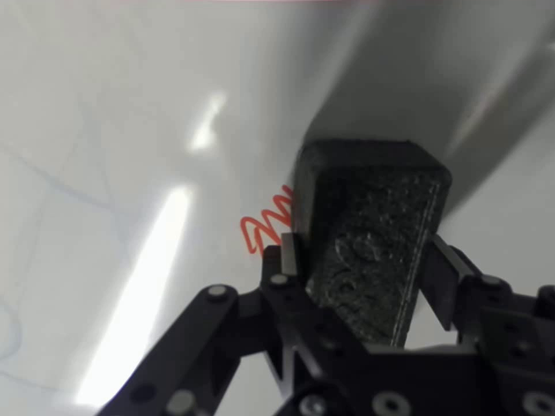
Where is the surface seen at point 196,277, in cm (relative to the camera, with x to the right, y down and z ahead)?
(-3.8, 3.3, 18.6)

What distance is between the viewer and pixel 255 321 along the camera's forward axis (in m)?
0.12

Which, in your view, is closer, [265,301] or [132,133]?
[265,301]

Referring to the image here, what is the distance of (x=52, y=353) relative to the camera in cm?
20.3

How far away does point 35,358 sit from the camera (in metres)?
0.20

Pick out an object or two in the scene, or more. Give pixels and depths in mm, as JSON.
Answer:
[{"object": "red scribble", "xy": [265, 225], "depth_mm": 175}, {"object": "black block-shaped eraser", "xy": [373, 231], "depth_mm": 138}]

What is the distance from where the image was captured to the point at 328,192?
131 millimetres

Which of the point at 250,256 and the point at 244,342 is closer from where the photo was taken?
the point at 244,342

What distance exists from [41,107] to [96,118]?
0.061 feet

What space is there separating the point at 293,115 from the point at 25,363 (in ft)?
0.61

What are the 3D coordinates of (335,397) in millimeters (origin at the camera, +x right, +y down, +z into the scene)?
(11, 37, 77)

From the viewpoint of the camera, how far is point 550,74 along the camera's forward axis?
15.0 cm

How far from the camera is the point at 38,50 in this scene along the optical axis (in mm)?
134

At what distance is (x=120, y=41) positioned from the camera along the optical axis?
134mm

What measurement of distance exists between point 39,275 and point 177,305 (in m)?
0.06

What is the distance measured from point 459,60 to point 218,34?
0.09m

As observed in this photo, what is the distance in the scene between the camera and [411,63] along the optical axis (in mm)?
144
